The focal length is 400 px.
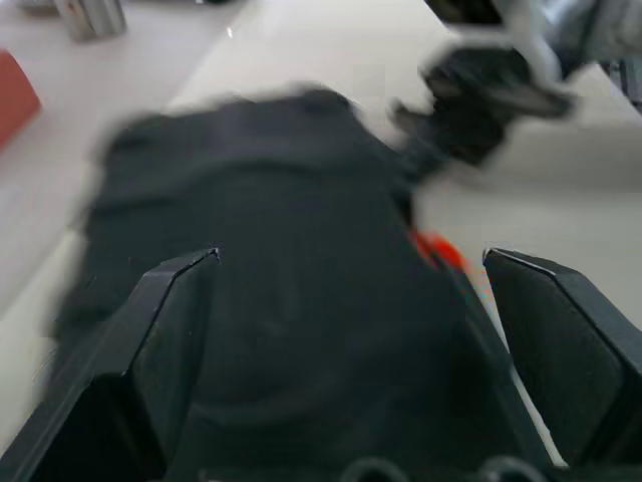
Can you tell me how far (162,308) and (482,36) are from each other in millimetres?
208

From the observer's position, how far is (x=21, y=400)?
15.5 cm

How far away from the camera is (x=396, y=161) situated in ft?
0.760

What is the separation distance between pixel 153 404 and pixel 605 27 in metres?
0.270

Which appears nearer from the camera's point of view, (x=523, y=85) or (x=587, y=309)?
(x=587, y=309)

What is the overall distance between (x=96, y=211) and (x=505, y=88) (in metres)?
0.225

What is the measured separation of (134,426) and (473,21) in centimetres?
22.1

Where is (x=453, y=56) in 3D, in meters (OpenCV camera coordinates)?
(0.071, -0.098, 0.208)

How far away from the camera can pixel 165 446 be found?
6.8 cm

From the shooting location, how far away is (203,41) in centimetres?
44.7

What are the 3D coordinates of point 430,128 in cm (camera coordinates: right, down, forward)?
(6.4, -6.6, 22.9)

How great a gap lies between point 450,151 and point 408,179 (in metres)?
0.031

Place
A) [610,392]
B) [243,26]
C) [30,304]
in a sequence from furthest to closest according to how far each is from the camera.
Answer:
[243,26], [30,304], [610,392]

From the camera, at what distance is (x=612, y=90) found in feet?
1.079

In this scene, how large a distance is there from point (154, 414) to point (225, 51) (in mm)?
434

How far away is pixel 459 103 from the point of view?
21.6 centimetres

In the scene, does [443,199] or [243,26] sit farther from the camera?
[243,26]

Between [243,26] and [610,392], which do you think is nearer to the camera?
[610,392]

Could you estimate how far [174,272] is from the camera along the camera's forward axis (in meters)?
0.078

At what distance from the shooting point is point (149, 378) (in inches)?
2.47

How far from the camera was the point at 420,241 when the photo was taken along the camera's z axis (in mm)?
190

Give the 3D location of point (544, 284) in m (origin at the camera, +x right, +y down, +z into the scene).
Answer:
(0.044, 0.008, 0.077)

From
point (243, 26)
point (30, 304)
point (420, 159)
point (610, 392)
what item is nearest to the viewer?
point (610, 392)
